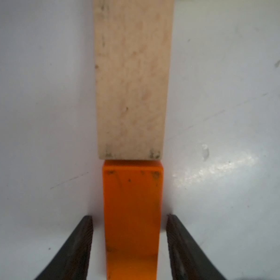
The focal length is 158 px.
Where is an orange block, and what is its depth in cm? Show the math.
Location: (132, 213)
Endpoints: (104, 219), (160, 219)
Size in pixels = 160 - 104 = 56 px
Actual size ≈ 2.8 cm
Depth = focal length * actual size / size in pixels = 158 * 2.8 / 56 = 7.9 cm
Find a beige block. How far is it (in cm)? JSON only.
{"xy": [131, 80], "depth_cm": 6.1}
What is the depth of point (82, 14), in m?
0.067
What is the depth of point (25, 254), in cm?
10.3
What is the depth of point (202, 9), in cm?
6.6
